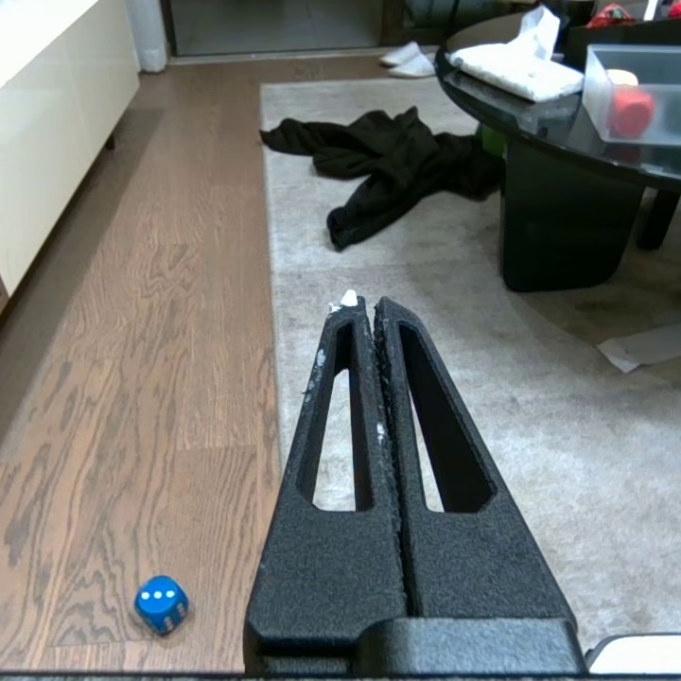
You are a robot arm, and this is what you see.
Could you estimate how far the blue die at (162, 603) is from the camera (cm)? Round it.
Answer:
72 cm.
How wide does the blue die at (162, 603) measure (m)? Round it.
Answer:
0.07 m.
